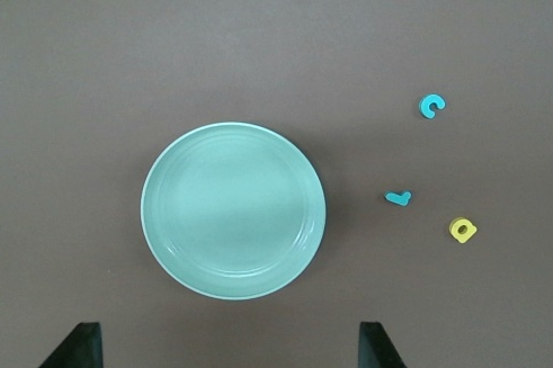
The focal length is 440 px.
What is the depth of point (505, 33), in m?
0.449
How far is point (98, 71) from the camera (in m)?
0.464
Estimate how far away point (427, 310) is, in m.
0.512
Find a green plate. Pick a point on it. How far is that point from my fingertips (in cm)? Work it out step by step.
Where the fingertips would meet: pixel (231, 331), depth ≈ 16.4 cm
Green plate: pixel (234, 202), depth ≈ 48.6 cm
Forward = object depth - fingertip depth = 48.6 - 16.4 = 32.2 cm
Right of the fingertips ≈ -1.7 cm
Down from the fingertips ≈ -2.3 cm
Distance = √(forward² + right² + down²) = √(32.2² + (-1.7)² + (-2.3)²) = 32.3 cm
